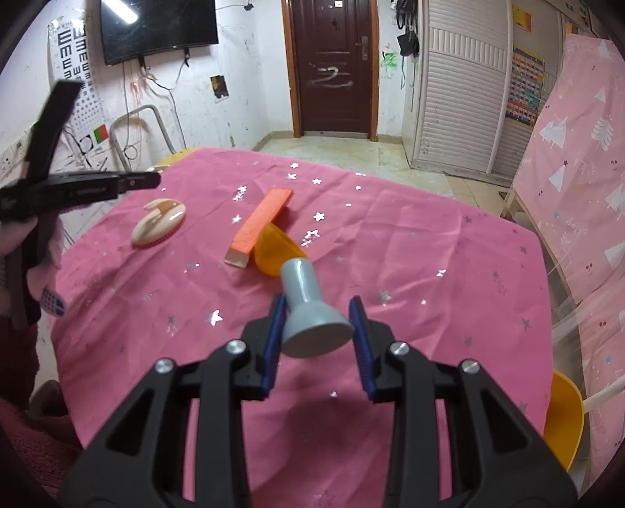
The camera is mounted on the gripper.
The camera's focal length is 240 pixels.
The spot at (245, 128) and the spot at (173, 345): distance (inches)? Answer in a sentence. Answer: The estimated distance from the spot at (173, 345) to the spot at (245, 128) is 87.2 in.
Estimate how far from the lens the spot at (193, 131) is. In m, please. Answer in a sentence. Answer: The estimated depth of the spot at (193, 131) from the camera is 1.298 m.
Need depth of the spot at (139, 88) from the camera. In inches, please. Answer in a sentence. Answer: The distance from the camera to the spot at (139, 88) is 29.8 in.
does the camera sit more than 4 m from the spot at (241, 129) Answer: No
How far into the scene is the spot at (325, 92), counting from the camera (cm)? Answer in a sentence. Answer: The spot at (325, 92) lies at roughly 210.4 cm from the camera.
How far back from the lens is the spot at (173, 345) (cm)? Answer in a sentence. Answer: In camera coordinates, the spot at (173, 345) has a depth of 14.4 cm.
